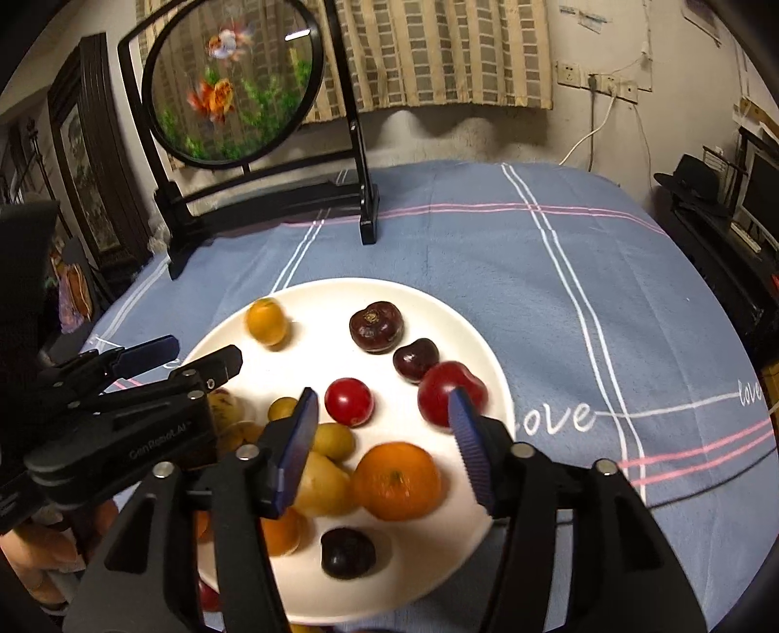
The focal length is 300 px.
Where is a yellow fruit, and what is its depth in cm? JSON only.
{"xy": [325, 486], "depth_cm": 13.5}
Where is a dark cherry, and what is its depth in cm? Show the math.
Position in the image: (412, 361)
Edge pixels: (400, 374), (431, 341)
Size in pixels = √((431 − 400)² + (374 − 341)²) = 45 px
Real size ≈ 3.0 cm
Depth = focal length × real size / size in pixels = 300 × 3.0 / 45 = 20.0 cm
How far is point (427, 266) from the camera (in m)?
0.30
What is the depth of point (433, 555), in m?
0.11
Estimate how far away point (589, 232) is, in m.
0.29
